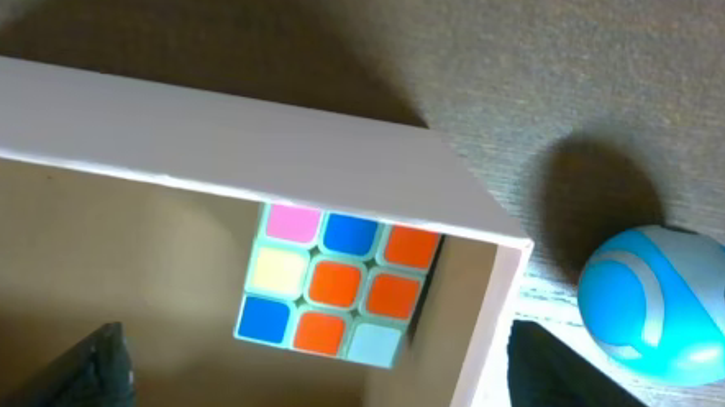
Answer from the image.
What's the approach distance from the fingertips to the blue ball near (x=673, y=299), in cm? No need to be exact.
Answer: 7
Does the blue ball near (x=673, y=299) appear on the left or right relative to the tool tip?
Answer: right
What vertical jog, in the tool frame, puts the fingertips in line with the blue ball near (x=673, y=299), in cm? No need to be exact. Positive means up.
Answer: -5
